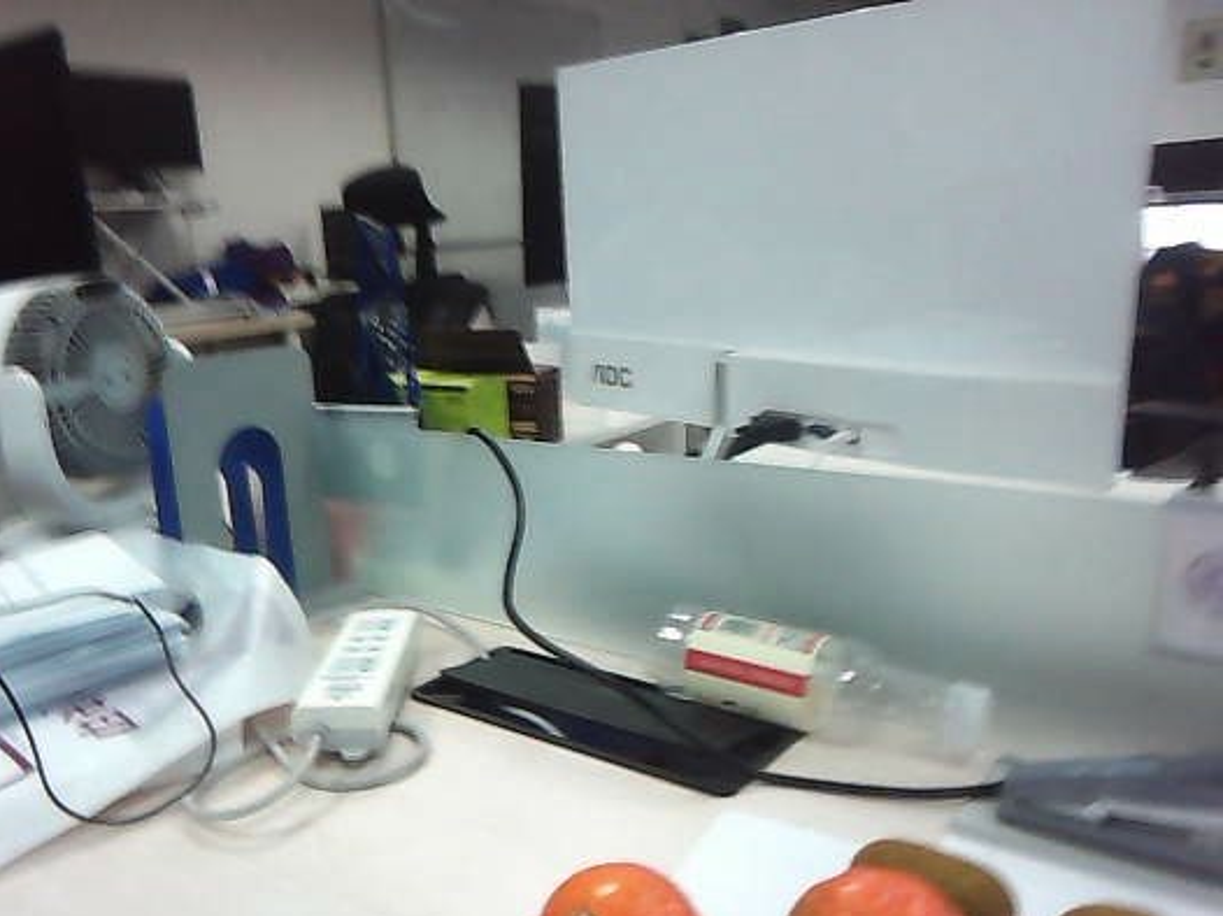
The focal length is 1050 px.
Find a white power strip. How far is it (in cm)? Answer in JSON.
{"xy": [352, 698], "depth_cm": 68.2}
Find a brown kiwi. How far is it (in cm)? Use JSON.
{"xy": [973, 889], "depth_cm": 44.8}
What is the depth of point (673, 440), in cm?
113.2
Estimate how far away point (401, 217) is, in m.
2.45
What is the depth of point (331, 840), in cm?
60.2
